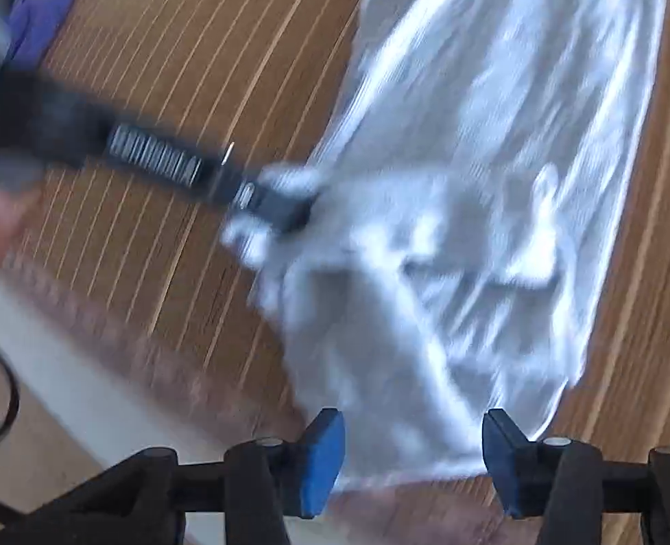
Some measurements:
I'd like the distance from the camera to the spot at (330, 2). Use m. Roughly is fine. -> Looking through the camera, the spot at (330, 2) is about 0.33 m away.
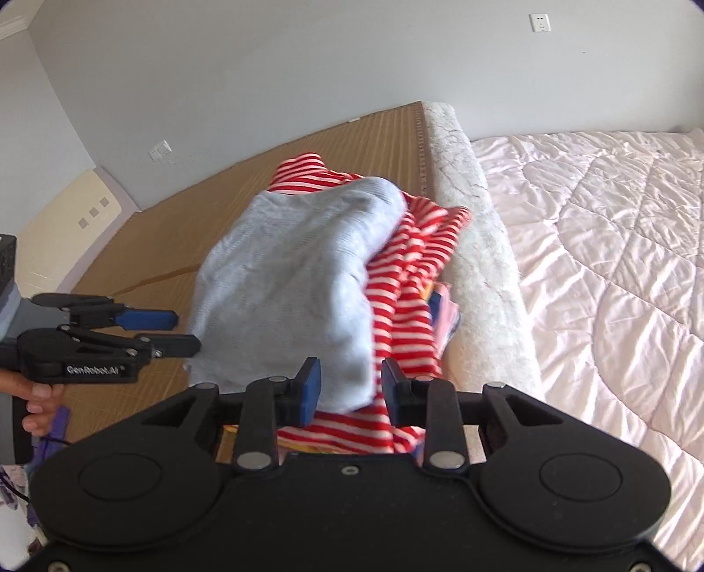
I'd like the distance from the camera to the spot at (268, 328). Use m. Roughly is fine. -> Looking through the camera, the spot at (268, 328) is about 0.20 m away.
